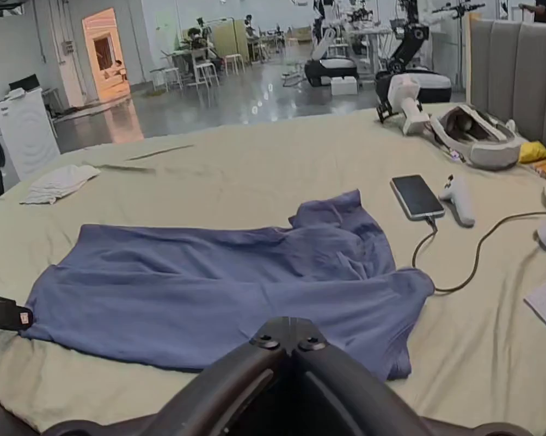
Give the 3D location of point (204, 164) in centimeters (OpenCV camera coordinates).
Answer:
(-19.5, -15.0, 85.7)

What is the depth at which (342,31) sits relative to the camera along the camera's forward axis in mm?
3531

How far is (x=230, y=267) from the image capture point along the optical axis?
1.596ft

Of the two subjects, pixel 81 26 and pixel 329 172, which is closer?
pixel 329 172

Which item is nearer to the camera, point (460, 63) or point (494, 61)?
point (494, 61)

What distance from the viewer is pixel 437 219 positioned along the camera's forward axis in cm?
50.2

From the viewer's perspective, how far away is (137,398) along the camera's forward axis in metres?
0.306

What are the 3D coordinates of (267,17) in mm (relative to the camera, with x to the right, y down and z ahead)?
(-201, -4671, 6199)

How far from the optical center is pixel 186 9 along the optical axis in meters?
6.039

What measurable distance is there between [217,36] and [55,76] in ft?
13.492

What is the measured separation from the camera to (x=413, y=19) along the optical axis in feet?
6.896

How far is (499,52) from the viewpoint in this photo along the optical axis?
71.4 centimetres

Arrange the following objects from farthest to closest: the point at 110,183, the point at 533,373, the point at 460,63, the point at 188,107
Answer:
the point at 188,107 → the point at 460,63 → the point at 110,183 → the point at 533,373

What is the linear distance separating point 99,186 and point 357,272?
0.802m

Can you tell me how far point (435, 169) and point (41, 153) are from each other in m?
3.107

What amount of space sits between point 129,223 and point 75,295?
0.223 metres

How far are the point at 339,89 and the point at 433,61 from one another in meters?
1.614

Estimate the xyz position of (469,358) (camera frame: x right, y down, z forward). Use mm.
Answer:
(220, 168, 285)

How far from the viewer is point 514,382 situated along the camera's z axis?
0.789 ft

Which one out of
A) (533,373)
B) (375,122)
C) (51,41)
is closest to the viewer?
(533,373)

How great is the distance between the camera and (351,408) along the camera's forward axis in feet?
0.223

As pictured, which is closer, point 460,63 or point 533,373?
point 533,373

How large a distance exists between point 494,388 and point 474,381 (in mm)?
26
